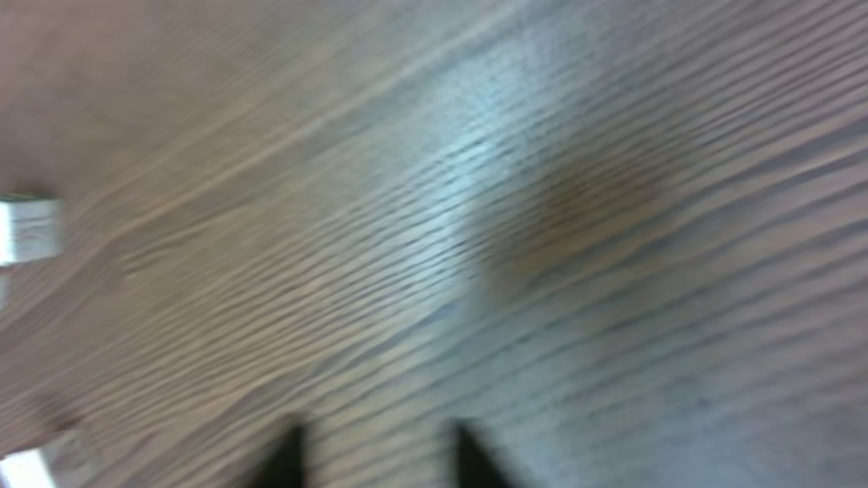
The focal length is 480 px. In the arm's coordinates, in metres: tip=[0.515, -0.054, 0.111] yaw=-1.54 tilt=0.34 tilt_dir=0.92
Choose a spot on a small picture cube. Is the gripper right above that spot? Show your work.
Small picture cube: pixel (5, 229)
Spot straight below the gripper: (464, 292)
Offset right in the picture ~ -0.217 m
Offset up in the picture ~ 0.021 m
Picture right, in the arm's axes = (cos(yaw), sin(yaw)) = (cos(-1.54), sin(-1.54)) = (0.031, -1.000)
Picture up, in the arm's axes = (-sin(yaw), cos(yaw)) = (1.000, 0.031)
Move = offset right * picture right + offset up * picture up = -0.217 * (0.031, -1.000) + 0.021 * (1.000, 0.031) = (0.014, 0.218) m
Goal = tip + move = (0.515, -0.054) + (0.014, 0.218) = (0.529, 0.164) m
Distance to move = sqrt(0.014**2 + 0.218**2) = 0.218 m
Lined up (within 0.02 m)? 0.218 >= 0.02, so no
